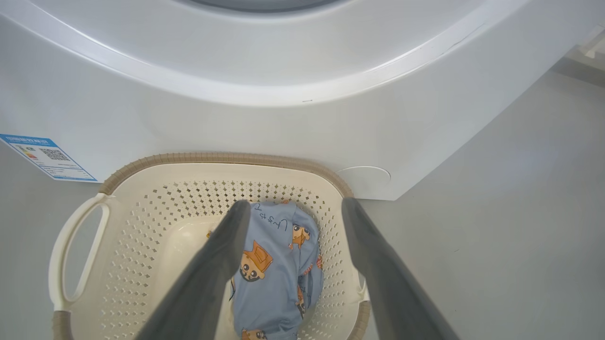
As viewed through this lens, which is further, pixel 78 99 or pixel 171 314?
pixel 78 99

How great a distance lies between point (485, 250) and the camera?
44.0 cm

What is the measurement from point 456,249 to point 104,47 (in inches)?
22.96

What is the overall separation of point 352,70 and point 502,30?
0.115 metres

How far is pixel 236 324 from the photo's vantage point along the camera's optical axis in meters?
0.278

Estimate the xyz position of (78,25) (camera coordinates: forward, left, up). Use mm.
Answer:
(170, 174, 110)

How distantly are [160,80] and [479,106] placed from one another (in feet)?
1.022

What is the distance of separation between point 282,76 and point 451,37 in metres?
0.145

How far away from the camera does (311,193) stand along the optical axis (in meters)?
0.333

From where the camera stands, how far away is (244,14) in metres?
0.174

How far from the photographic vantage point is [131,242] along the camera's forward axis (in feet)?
0.901

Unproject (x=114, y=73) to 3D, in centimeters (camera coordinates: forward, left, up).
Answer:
(19.2, 15.9, 7.9)

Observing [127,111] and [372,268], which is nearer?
[372,268]

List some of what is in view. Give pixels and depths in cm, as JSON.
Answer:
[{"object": "blue label sticker", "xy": [47, 158], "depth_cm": 28.9}]

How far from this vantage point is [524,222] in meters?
0.493

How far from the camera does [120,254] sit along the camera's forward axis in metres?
0.255

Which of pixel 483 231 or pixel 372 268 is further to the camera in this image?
pixel 483 231

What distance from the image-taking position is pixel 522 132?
0.676 m
